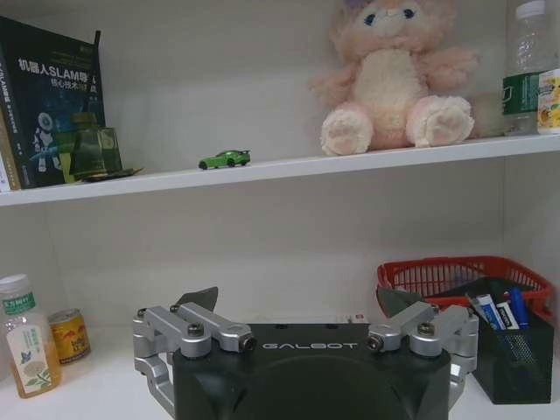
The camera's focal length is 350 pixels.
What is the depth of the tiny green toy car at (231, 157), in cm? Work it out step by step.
True span ≈ 7.7 cm
Edge pixels: (200, 161), (249, 156)
Span in the image = √((249 − 200)² + (161 − 156)²) = 49 px
Distance from the camera = focal length × true span / span in the image = 350 × 7.7 / 49 = 55.0 cm
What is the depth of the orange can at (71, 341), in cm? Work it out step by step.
True span ≈ 9.9 cm
Edge pixels: (63, 311), (77, 360)
Span in the image = √((77 − 63)² + (360 − 311)²) = 51 px
Distance from the camera = focal length × true span / span in the image = 350 × 9.9 / 51 = 67.9 cm
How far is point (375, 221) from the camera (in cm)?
69.1
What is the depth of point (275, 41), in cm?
64.2
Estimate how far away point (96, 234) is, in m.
0.76
